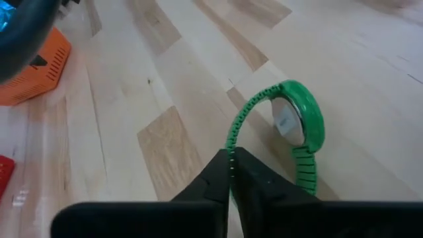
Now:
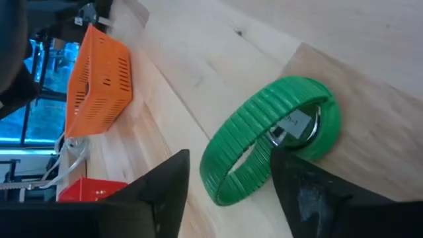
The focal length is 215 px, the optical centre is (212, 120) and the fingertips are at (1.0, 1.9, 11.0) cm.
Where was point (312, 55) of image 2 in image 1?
[175, 118]
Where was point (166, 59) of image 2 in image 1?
[98, 72]
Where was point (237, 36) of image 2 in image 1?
[146, 82]
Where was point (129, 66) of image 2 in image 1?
[64, 60]
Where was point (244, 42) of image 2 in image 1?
[148, 88]
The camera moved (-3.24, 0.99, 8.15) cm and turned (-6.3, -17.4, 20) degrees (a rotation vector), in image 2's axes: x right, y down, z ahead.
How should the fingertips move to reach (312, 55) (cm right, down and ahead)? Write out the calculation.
Same point in image 1: (175, 118)
Lens distortion: small
With the camera's turn undone = (175, 118) rotated by (6.3, 17.4, -20) degrees = (237, 96)
Disparity in x = 237 - 312 = -75 px
Pixels from centre = 237 - 212 = 25 px
Depth = (focal length × move right - pixels from centre × move ahead) / disparity = (215 × (-3.24) - 25 × 8.15) / (-75) = (-696.6 - 203.75) / (-75) = -900.35 / (-75) = 12.0 cm
Right of the camera = (x - centre x) × depth / focal length = (312 - 212) × 12.0 / 215 = 5.6 cm
Down from the camera = (y - centre y) × depth / focal length = (55 - 120) × 12.0 / 215 = -3.6 cm
Offset = (right, down, depth) - fingertips = (5.6, -3.6, 12.0) - (1.0, 1.9, 11.0) = (4.6, -5.5, 1.0) cm
If I closed now, would that point be between the fingertips? no
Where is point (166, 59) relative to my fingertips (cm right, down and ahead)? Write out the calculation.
Same point in image 1: (98, 72)
Lens distortion: small
With the camera's turn undone = (98, 72) rotated by (6.3, 17.4, -20) degrees = (157, 82)
Disparity in y = 82 - 59 = 23 px
Pixels from centre = 82 - 120 = -38 px
Depth = (focal length × move down - pixels from centre × move ahead) / disparity = (215 × 0.99 - (-38) × 8.15) / 23 = (212.85 - (-309.7)) / 23 = 522.55 / 23 = 22.7 cm
Right of the camera = (x - centre x) × depth / focal length = (166 - 212) × 22.7 / 215 = -4.9 cm
Down from the camera = (y - centre y) × depth / focal length = (59 - 120) × 22.7 / 215 = -6.4 cm
Offset = (right, down, depth) - fingertips = (-4.9, -6.4, 22.7) - (1.0, 1.9, 11.0) = (-5.9, -8.3, 11.7) cm
If I closed now, would that point be between the fingertips? no
